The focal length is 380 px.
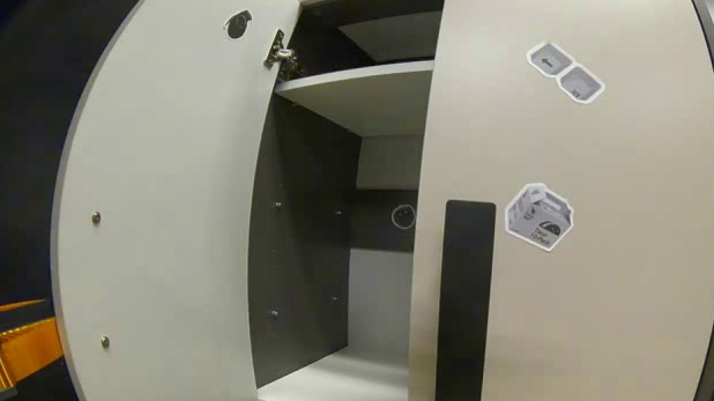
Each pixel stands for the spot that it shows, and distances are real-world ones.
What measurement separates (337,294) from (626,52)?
0.574 meters

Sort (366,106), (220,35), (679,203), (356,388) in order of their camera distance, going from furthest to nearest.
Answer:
(366,106) > (356,388) > (220,35) > (679,203)

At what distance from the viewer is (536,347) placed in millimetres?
222

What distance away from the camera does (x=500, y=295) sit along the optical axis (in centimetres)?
23.7

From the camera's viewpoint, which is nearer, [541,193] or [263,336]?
[541,193]

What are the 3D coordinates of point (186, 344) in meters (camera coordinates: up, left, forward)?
(-0.154, 0.192, 0.336)

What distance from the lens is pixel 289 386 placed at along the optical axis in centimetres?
44.7

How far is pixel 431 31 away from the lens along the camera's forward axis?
550mm

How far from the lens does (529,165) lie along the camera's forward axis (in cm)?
24.1

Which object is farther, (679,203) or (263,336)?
(263,336)

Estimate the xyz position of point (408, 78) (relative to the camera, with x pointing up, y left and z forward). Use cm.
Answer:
(16.2, -4.9, 40.7)

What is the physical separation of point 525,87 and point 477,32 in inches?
2.86

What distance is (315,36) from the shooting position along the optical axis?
521 millimetres

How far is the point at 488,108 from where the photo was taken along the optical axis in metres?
0.260

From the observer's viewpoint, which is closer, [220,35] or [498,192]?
[498,192]

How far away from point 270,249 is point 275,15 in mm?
350

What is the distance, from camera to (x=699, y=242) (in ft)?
0.611

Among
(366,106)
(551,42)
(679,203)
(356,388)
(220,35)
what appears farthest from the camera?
(366,106)

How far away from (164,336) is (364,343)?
1.345ft

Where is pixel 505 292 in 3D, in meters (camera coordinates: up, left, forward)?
(-0.073, -0.103, 0.236)

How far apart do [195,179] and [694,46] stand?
0.498 metres

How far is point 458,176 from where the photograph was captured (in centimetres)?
26.0

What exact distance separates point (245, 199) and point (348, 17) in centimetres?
34.6
